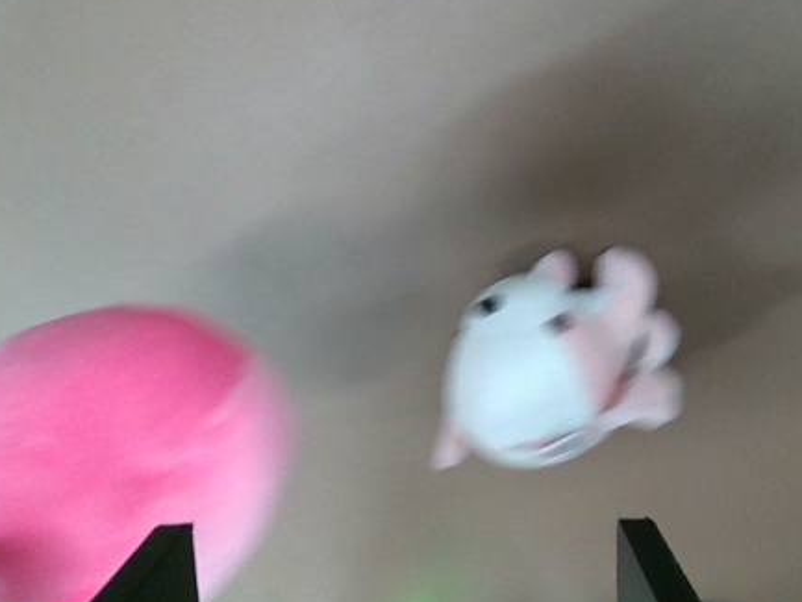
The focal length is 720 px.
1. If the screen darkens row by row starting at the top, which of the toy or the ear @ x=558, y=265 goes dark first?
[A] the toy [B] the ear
B
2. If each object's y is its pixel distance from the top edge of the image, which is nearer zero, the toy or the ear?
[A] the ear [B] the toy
A
